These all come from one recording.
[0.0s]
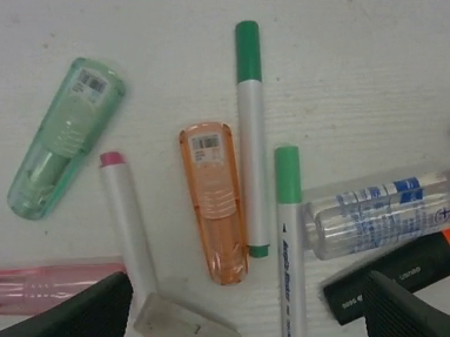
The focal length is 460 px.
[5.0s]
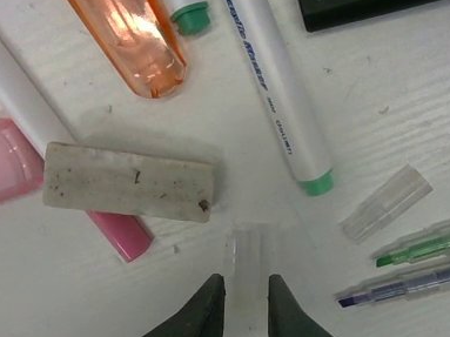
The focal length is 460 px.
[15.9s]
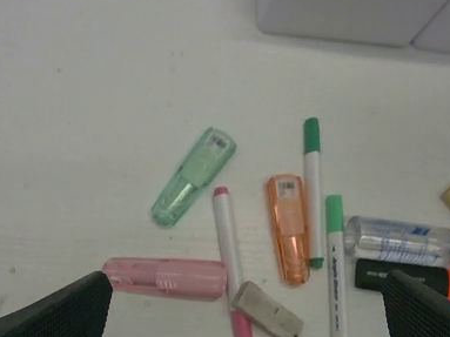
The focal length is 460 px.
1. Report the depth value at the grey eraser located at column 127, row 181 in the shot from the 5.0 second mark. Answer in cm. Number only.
15
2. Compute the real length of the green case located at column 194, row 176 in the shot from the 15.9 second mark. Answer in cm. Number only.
8
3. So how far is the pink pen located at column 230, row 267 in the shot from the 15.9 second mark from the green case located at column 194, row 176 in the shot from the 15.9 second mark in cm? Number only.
7
